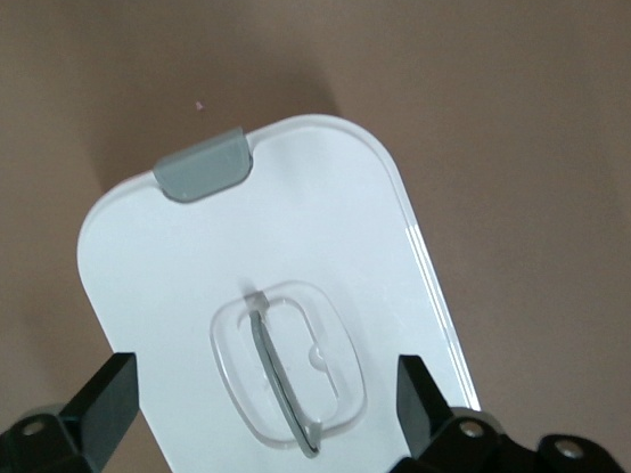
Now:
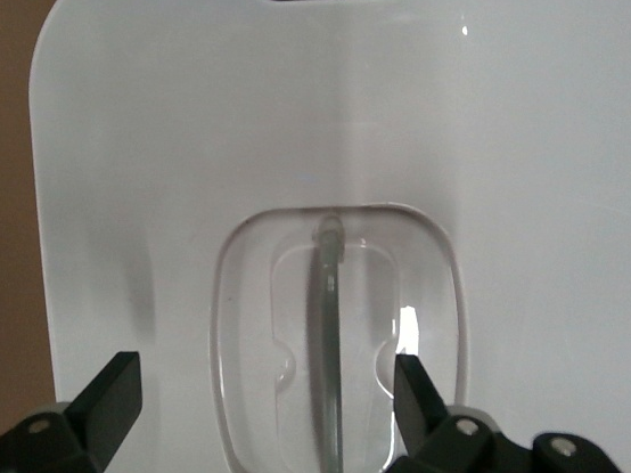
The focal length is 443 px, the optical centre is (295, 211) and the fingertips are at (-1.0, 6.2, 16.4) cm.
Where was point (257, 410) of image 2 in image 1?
[258, 403]
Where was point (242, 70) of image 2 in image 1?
[185, 241]
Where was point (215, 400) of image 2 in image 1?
[235, 406]
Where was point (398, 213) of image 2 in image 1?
[291, 283]
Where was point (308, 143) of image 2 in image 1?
[232, 264]
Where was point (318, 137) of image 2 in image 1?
[236, 260]
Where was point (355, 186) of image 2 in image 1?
[264, 278]
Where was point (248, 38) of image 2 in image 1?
[183, 224]
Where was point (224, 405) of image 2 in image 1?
[241, 406]
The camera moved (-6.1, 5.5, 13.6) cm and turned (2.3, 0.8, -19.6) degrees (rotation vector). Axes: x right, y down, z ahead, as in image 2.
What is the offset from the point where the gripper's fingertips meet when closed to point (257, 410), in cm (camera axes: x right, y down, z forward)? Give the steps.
Same point in image 1: (258, 403)
Lens distortion: small
With the camera's turn undone = (258, 403) rotated by (-2.3, -0.8, 19.6) degrees = (185, 399)
Disparity in x = 185 - 257 = -72 px
Pixels from centre = 185 - 295 = -110 px
Depth = (focal length * move right - pixels from centre * move ahead) / disparity = (443 * (-6.1) - (-110) * 13.6) / (-72) = (-2702.3 - (-1496)) / (-72) = -1206.3 / (-72) = 16.8 cm
Right of the camera = (x - centre x) * depth / focal length = (257 - 295) * 16.8 / 443 = -1.4 cm
Down from the camera = (y - centre y) * depth / focal length = (410 - 211) * 16.8 / 443 = 7.5 cm
Offset = (right, down, depth) - fingertips = (-1.4, 7.5, 16.8) - (-1.0, 6.2, 16.4) = (-0.4, 1.3, 0.4) cm
Would the fingertips close on that exact spot? maybe
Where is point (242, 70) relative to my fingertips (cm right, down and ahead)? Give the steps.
Same point in image 1: (185, 241)
Lens distortion: small
With the camera's turn undone = (185, 241) rotated by (-2.3, -0.8, 19.6) degrees = (172, 219)
Disparity in y = 219 - 70 = 149 px
Pixels from centre = 219 - 211 = 8 px
Depth = (focal length * move down - pixels from centre * move ahead) / disparity = (443 * 5.5 - 8 * 13.6) / 149 = (2436.5 - 108.8) / 149 = 2327.7 / 149 = 15.6 cm
Right of the camera = (x - centre x) * depth / focal length = (242 - 295) * 15.6 / 443 = -1.9 cm
Down from the camera = (y - centre y) * depth / focal length = (70 - 211) * 15.6 / 443 = -5.0 cm
Offset = (right, down, depth) - fingertips = (-1.9, -5.0, 15.6) - (-1.0, 6.2, 16.4) = (-0.9, -11.2, -0.8) cm
Would the fingertips close on that exact spot? no
